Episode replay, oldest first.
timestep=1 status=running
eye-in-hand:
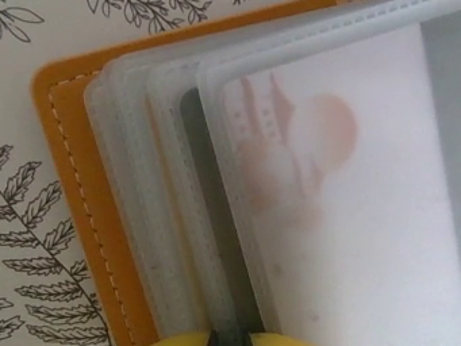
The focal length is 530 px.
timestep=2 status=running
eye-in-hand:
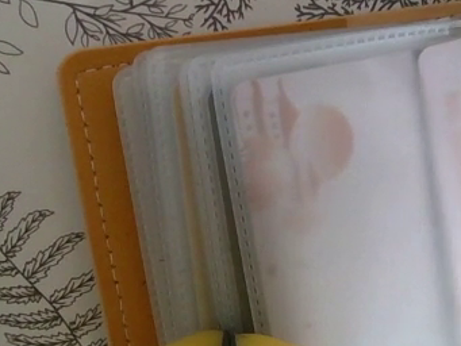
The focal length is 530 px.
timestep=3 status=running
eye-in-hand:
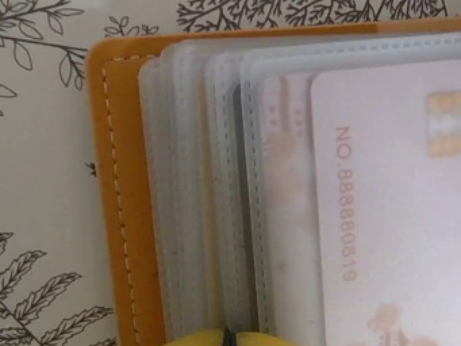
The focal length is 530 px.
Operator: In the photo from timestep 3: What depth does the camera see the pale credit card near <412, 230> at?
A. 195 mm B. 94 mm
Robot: B
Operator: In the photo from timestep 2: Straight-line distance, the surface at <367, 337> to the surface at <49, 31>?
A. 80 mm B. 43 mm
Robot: A
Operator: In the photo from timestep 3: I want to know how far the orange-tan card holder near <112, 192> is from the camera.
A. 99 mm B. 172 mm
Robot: A
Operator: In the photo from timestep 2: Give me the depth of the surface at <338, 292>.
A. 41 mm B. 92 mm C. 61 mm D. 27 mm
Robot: B
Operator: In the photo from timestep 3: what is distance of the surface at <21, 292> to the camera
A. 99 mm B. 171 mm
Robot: A
